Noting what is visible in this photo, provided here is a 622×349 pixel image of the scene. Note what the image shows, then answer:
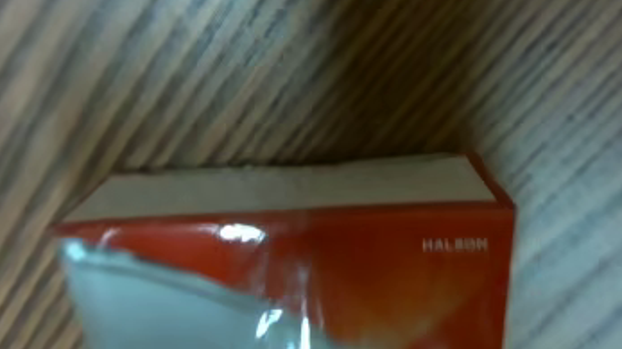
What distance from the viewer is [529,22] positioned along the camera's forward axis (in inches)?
3.98

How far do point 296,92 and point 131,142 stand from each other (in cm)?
3.3

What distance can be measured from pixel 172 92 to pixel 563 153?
73 millimetres

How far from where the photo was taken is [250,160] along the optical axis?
11.2cm

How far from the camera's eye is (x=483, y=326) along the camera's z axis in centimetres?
8.6

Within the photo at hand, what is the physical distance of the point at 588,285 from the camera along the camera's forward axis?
0.120 meters

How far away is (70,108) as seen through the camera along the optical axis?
109mm

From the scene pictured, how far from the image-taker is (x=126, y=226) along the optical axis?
0.082 m

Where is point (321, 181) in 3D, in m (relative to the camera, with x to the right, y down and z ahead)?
(0.002, 0.001, 0.098)

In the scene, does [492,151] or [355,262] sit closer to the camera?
[355,262]

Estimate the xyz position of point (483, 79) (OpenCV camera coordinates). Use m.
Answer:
(0.031, -0.017, 0.105)

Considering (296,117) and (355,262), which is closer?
(355,262)

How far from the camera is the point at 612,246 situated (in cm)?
11.6

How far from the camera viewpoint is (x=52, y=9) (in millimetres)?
103

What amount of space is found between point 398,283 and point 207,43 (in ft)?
0.177

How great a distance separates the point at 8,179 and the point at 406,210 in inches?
3.21

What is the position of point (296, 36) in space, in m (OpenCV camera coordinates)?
(-0.002, -0.024, 0.103)

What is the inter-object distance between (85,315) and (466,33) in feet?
0.255

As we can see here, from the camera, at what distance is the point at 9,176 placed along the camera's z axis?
0.378 feet

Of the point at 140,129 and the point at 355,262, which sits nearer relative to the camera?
the point at 355,262

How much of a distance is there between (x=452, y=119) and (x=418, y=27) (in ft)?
0.058
